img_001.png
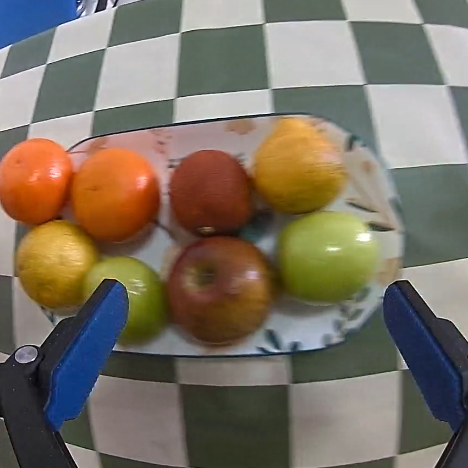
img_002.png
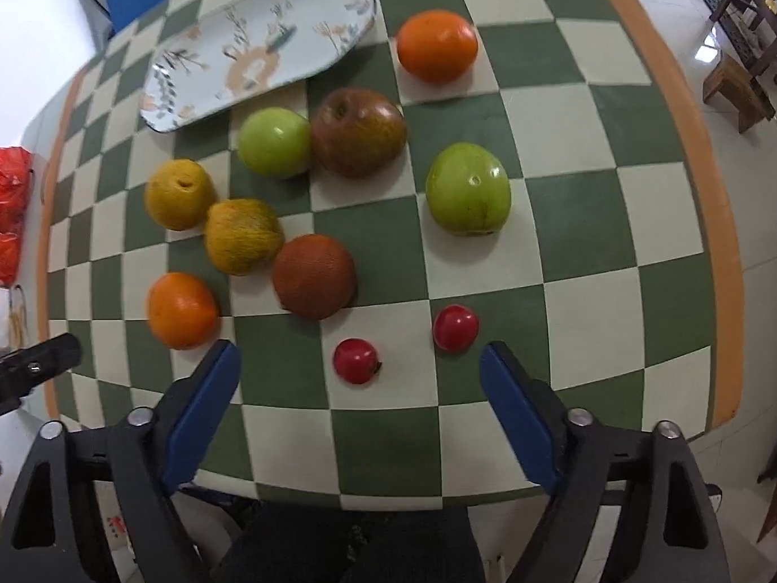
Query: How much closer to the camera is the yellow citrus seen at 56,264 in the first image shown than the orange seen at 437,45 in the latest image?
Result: 2.7 cm
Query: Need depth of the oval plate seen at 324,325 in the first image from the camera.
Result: Around 19.5 cm
